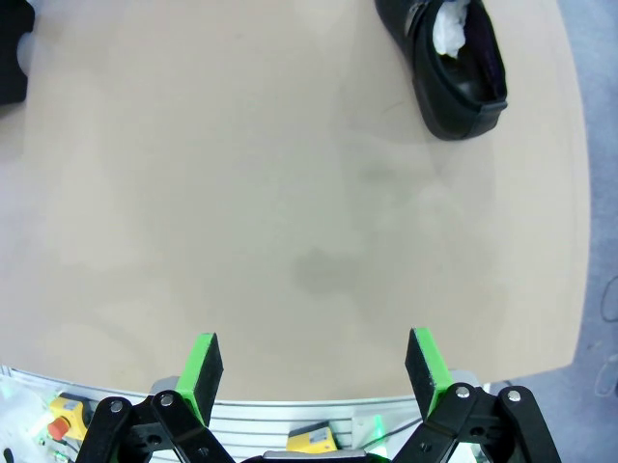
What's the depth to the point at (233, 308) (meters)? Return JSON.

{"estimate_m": 0.365}

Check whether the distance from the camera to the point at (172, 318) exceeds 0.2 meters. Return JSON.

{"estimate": true}

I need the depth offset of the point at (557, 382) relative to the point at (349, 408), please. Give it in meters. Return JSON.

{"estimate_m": 0.733}

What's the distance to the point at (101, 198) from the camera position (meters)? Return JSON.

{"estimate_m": 0.358}

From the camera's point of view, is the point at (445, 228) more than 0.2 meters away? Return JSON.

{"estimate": true}

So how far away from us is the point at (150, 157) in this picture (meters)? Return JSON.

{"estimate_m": 0.351}

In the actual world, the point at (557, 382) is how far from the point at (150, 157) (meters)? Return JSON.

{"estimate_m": 1.796}

